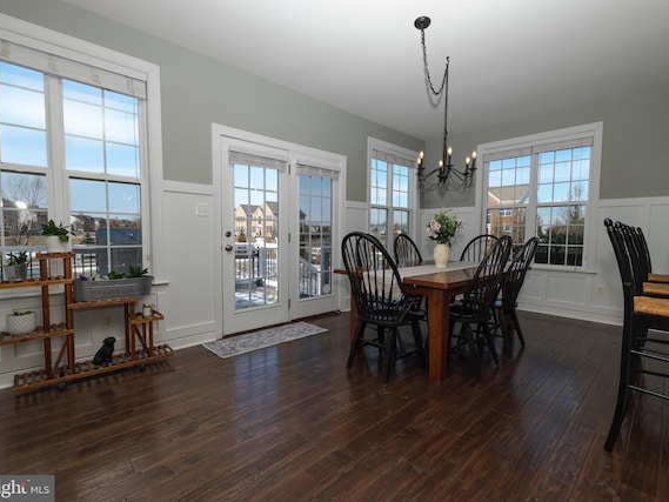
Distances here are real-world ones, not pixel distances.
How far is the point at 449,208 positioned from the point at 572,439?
13.5ft

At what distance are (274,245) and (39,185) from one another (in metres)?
2.02

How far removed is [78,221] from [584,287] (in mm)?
5452

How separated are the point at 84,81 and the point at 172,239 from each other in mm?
1340

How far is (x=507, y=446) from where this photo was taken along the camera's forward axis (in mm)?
1673

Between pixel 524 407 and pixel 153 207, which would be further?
pixel 153 207

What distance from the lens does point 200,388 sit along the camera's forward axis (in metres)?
2.35

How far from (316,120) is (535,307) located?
154 inches

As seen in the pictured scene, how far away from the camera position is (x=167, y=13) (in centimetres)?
257

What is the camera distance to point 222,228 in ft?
11.2

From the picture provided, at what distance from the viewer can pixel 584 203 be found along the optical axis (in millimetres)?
4121

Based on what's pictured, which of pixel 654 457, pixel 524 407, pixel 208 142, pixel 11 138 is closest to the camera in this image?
pixel 654 457

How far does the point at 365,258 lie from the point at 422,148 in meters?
3.79

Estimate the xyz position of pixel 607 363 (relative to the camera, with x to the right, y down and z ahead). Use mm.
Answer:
(2315, 956, 2683)

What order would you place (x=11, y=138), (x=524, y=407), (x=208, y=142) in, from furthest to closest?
1. (x=208, y=142)
2. (x=11, y=138)
3. (x=524, y=407)

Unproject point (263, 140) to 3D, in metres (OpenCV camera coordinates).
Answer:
(-0.76, -1.20, 3.62)

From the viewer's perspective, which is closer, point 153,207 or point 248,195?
point 153,207

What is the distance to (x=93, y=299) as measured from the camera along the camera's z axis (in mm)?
2485

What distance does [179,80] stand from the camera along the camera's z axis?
3.04 meters

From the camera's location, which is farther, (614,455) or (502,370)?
(502,370)

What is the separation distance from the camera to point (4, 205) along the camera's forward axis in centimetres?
240

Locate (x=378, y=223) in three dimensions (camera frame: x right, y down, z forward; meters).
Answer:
(0.68, -0.42, 5.06)

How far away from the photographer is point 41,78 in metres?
2.49
